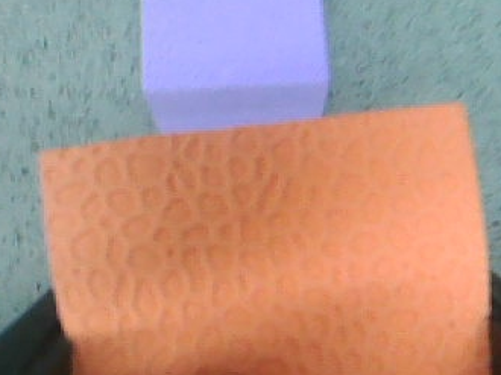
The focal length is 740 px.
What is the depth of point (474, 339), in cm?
10.2
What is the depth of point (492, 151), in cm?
29.3
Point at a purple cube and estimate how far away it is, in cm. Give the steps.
Pixel: (233, 26)
Endpoints: (142, 33), (325, 20)
Apparent size = √((325 − 142)² + (33 − 20)²) = 183 px
True size ≈ 6.0 cm
Distance from the camera = focal length × true size ÷ apparent size = 740 × 6.0 ÷ 183 = 24.3 cm
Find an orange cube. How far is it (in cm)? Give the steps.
Pixel: (267, 307)
Endpoints: (72, 350), (489, 326)
Apparent size = √((489 − 72)² + (350 − 326)²) = 418 px
True size ≈ 5.6 cm
Distance from the camera = focal length × true size ÷ apparent size = 740 × 5.6 ÷ 418 = 9.9 cm
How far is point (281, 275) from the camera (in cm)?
10.1
